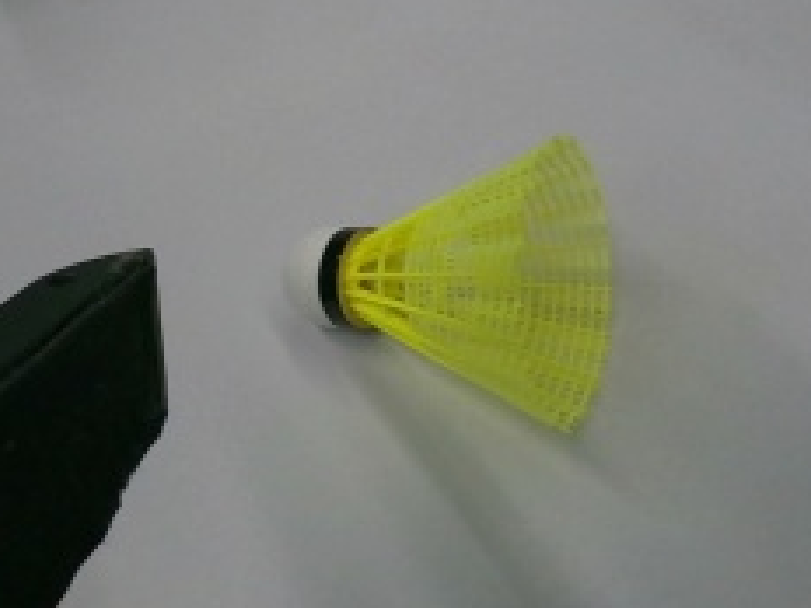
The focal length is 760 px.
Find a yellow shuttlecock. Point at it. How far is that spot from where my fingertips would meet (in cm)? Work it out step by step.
Where the fingertips would meet: at (516, 260), depth ≈ 11.2 cm
Yellow shuttlecock: at (480, 277), depth ≈ 15.5 cm
Ahead = object depth − fingertip depth = 15.5 − 11.2 = 4.3 cm
Right of the fingertips ≈ -0.4 cm
Down from the fingertips ≈ 0.6 cm
Distance = √(ahead² + right² + down²) = √(4.3² + (-0.4)² + 0.6²) = 4.4 cm
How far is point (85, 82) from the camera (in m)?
0.291
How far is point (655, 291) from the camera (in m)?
0.204
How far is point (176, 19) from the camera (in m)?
0.315
